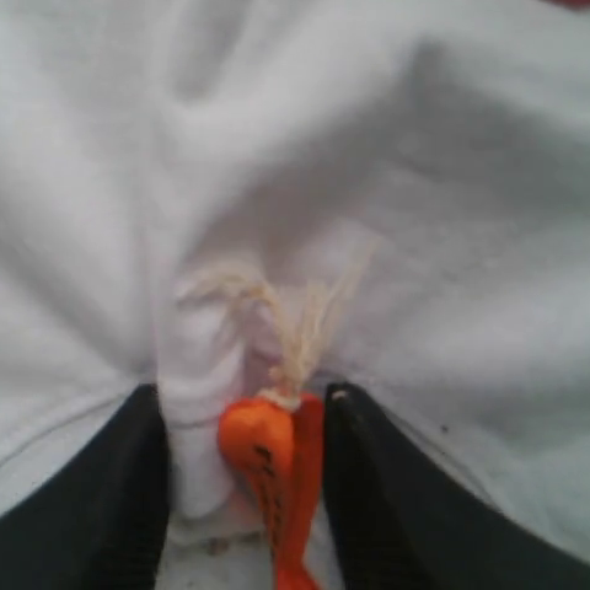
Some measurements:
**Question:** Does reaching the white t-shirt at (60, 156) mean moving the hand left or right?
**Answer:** left

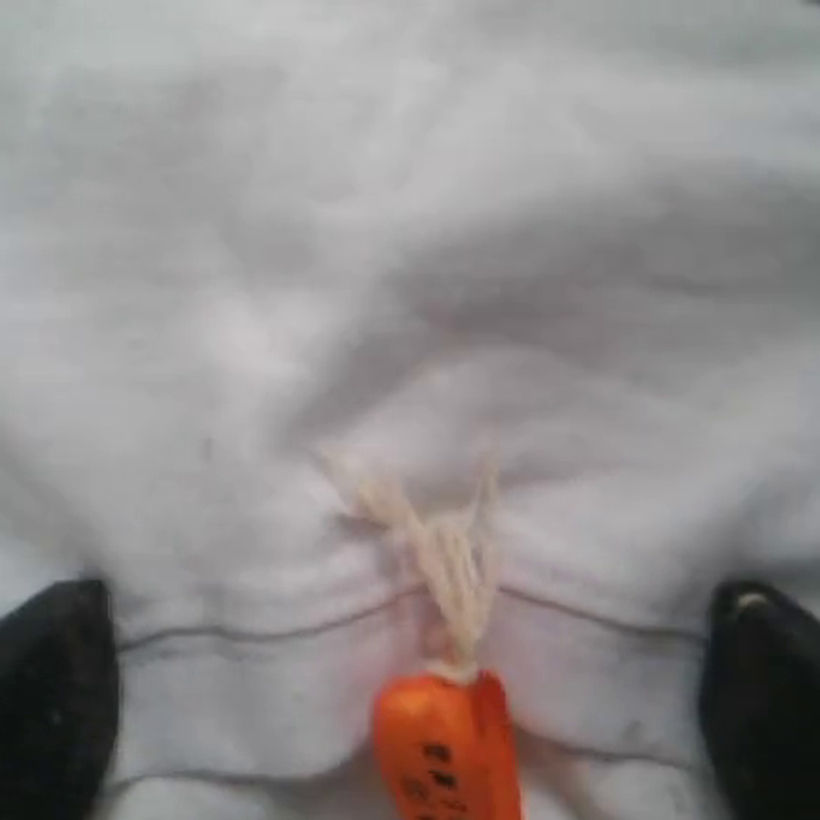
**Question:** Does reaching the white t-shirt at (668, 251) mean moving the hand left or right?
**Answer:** right

